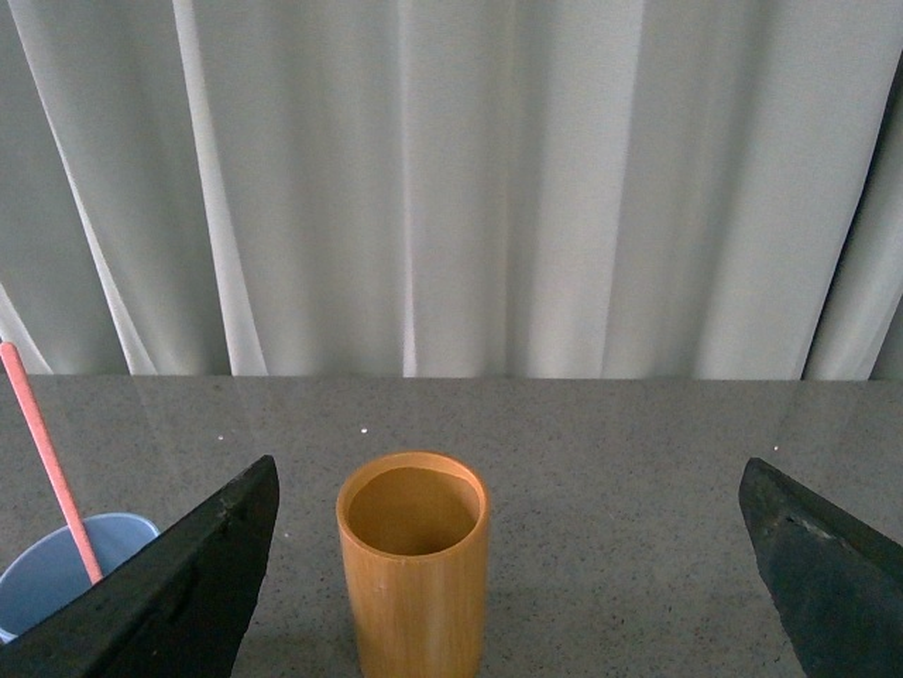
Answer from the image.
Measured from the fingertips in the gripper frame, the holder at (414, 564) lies 2.6cm to the left, 15.4cm down and 10.4cm forward.
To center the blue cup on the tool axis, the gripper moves 23.0cm to the left and 20.0cm down.
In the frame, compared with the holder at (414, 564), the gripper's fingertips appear higher.
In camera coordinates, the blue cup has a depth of 31.9cm.
